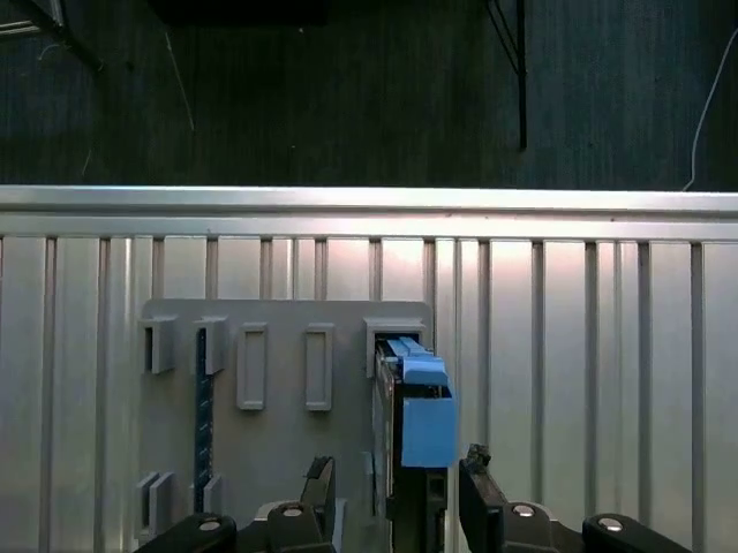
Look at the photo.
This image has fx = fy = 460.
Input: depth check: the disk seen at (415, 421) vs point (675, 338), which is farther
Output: Comparing how far the disk seen at (415, 421) and point (675, 338) are from the camera, the farther is point (675, 338).
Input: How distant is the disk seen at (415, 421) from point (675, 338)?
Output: Point (675, 338) and the disk seen at (415, 421) are 26.2 cm apart.
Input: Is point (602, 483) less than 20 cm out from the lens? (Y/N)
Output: N
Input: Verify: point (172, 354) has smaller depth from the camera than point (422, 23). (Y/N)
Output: Y
